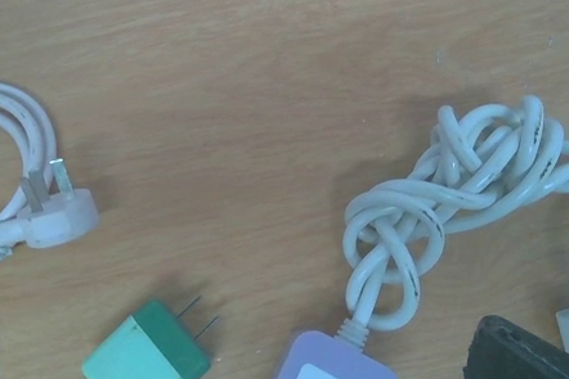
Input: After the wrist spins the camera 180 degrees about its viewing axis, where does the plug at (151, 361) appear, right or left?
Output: right
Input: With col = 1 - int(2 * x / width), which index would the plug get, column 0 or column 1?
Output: column 1
